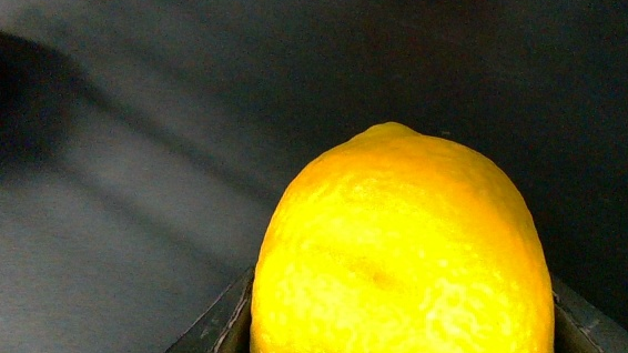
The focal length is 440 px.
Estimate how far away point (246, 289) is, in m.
0.081
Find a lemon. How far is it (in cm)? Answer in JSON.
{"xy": [402, 295], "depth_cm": 6.8}
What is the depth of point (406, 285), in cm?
6.8
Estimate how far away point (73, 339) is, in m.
0.130
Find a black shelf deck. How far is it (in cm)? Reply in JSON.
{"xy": [166, 79], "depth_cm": 16.5}
